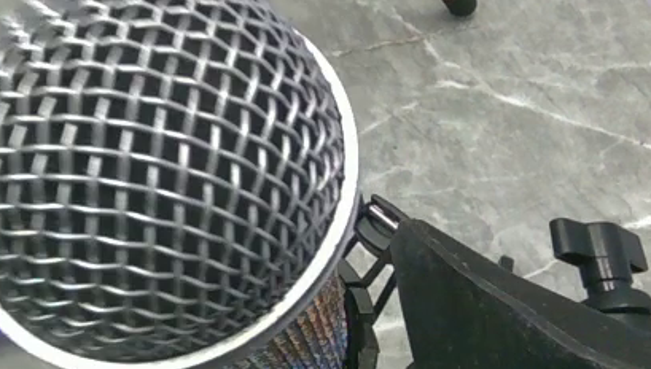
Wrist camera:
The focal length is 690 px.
**Question:** Next: the point at (x=96, y=172) or the point at (x=639, y=295), which is closer to the camera?
**Answer:** the point at (x=96, y=172)

**Question:** Which is the more distant of the point at (x=491, y=220) and the point at (x=43, y=296)?
**Answer:** the point at (x=491, y=220)

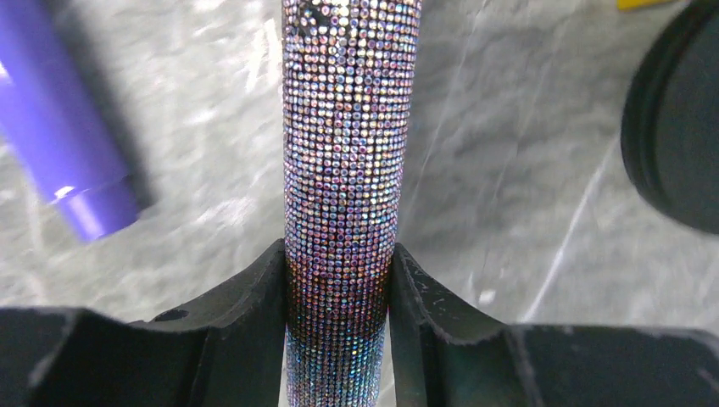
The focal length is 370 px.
**Question:** Next: the glittery silver-pink microphone seen at (x=348, y=153) or the purple microphone seen at (x=59, y=144), which is closer to the camera?
**Answer:** the glittery silver-pink microphone

**Question:** Which is the more distant of the point at (x=195, y=103) and the point at (x=375, y=295)?
**Answer:** the point at (x=195, y=103)

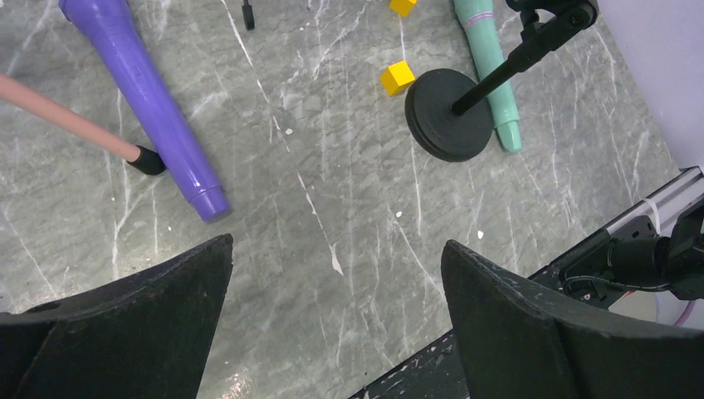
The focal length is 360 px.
**Question:** Next: the small yellow cube seen at (x=398, y=78) or the purple microphone seen at (x=157, y=107), which is closer to the camera?
**Answer:** the purple microphone

**Question:** Which is the more distant of the mint green microphone seen at (x=490, y=58) and the point at (x=629, y=188)?
**Answer:** the point at (x=629, y=188)

